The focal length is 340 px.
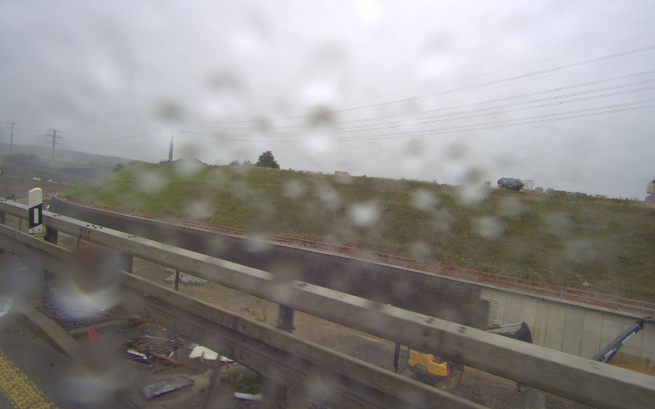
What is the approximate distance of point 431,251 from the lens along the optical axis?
41.7 m

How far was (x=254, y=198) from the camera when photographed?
233ft

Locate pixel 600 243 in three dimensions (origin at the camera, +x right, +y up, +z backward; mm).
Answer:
(29510, -3152, -36615)

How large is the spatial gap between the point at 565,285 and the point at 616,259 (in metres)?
6.55

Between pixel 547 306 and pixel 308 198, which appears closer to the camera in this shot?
pixel 547 306

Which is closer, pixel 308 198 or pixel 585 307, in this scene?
pixel 585 307

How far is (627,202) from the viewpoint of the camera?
43.6m

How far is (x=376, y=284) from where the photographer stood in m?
40.4

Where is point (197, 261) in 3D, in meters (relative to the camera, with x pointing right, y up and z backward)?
(-23.80, -8.40, -60.74)

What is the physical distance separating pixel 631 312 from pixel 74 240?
37512 mm

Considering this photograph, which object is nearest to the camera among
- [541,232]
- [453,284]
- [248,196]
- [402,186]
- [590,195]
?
[453,284]

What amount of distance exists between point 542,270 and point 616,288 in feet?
19.6

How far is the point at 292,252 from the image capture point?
48399 mm

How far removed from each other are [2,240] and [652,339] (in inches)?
1541

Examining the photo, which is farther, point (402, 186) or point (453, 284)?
point (402, 186)

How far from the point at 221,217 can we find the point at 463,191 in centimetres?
4513

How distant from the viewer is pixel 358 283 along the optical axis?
4175cm

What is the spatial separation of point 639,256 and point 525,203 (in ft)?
44.1

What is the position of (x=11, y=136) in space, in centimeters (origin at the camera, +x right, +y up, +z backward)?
(-379, 89, -401)

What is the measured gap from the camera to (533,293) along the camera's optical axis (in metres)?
31.6

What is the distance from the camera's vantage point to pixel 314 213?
57.9 meters

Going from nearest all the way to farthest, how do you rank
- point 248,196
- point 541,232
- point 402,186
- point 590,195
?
point 541,232
point 590,195
point 402,186
point 248,196

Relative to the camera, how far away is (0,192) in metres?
3.99
